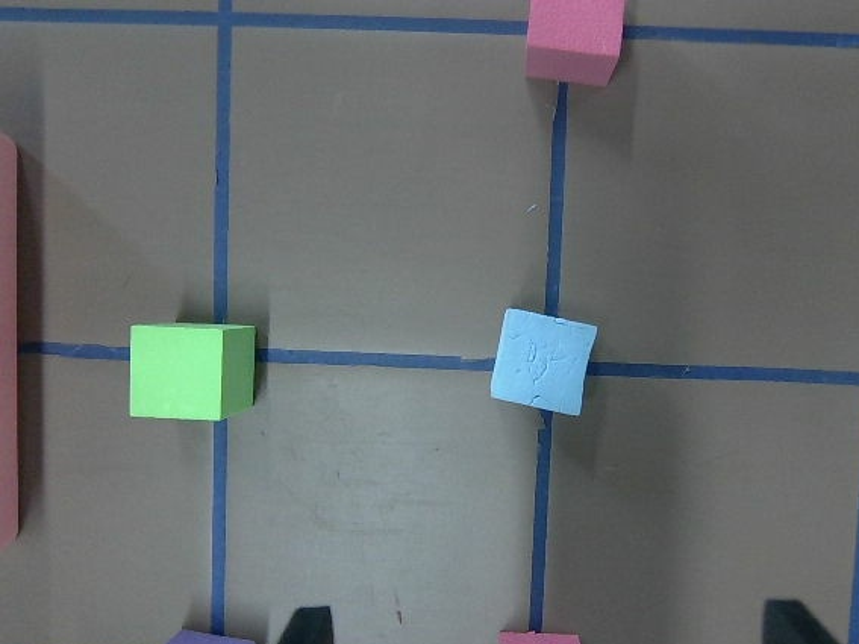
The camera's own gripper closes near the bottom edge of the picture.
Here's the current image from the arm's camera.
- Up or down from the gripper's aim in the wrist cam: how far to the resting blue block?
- Up: 3.7 cm
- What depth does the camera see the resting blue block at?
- 46.0 cm
